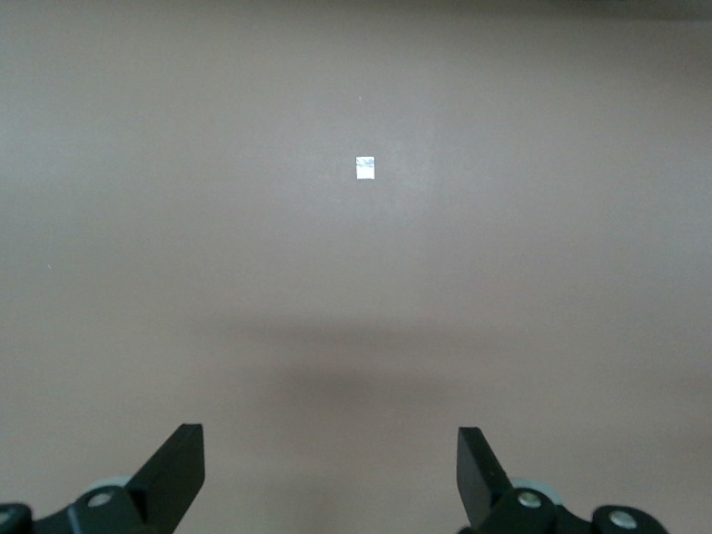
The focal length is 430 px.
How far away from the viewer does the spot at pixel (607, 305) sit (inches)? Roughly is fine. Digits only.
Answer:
23
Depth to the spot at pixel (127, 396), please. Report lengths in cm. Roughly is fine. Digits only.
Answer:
63
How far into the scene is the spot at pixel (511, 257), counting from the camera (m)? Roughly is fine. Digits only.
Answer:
0.59
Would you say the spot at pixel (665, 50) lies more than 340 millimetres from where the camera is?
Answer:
yes
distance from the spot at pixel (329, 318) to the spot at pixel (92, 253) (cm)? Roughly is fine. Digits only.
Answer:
35
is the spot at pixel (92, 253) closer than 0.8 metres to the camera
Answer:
yes
